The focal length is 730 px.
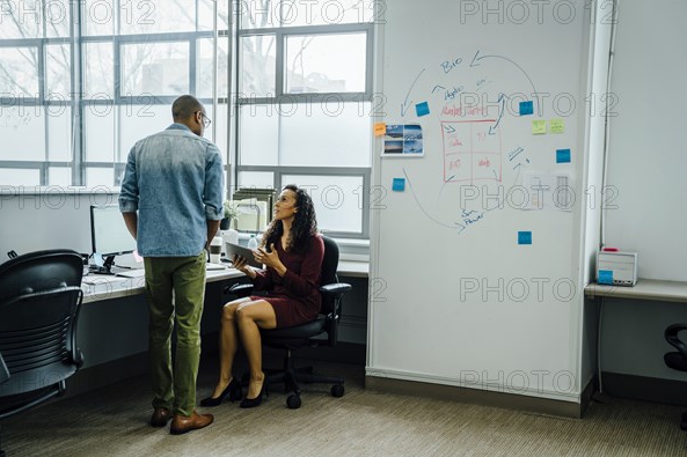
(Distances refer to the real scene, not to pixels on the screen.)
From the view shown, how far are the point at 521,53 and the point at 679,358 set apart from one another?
60.9 inches

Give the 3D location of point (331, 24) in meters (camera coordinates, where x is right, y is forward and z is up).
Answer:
(-0.07, 4.43, 1.25)

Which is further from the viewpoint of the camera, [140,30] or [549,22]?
[140,30]

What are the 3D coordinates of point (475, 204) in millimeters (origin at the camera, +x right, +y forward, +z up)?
(640, 3519, 118)

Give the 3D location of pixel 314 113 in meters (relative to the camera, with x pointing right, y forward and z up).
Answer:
(-0.18, 4.49, 0.71)

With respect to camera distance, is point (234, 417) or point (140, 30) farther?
point (140, 30)

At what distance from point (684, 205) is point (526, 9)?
1270 mm

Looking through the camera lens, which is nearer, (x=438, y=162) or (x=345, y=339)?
(x=438, y=162)

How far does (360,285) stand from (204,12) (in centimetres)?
201

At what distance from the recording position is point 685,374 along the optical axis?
3.70m

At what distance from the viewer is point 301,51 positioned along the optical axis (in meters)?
4.53

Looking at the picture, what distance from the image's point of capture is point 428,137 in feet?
11.8

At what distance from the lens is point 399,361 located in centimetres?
373

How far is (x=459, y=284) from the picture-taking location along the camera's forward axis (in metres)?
3.57

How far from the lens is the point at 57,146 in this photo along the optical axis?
4.04m

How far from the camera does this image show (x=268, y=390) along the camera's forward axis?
3703 millimetres

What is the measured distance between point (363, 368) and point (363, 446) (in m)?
1.25

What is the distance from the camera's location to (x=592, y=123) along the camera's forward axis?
11.1ft

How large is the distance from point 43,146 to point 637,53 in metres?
3.19

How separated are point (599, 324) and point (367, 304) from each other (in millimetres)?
1235

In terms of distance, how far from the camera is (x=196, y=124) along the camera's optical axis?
314 cm
